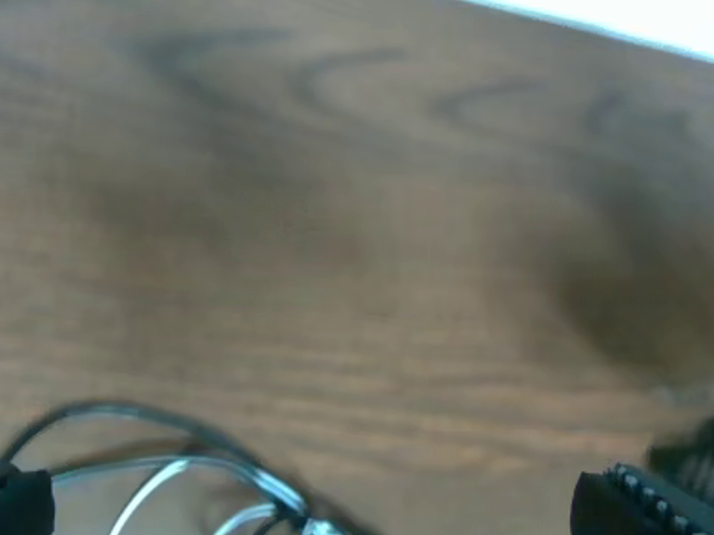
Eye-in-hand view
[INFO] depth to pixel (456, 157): 0.424 meters.
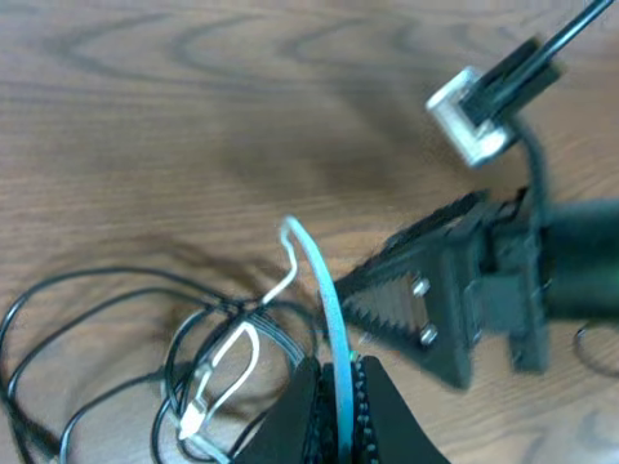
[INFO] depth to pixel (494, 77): 0.178 meters.
